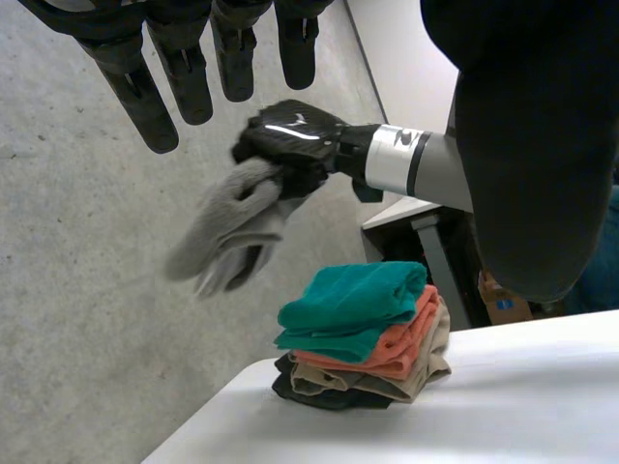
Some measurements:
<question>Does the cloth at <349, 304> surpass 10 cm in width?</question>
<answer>yes</answer>
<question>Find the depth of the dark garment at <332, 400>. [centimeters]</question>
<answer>58.1 cm, roughly.</answer>
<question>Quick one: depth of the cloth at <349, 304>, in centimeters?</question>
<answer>Around 55.3 cm.</answer>
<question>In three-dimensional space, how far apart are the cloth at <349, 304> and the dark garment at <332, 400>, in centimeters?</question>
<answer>15.7 cm or so.</answer>
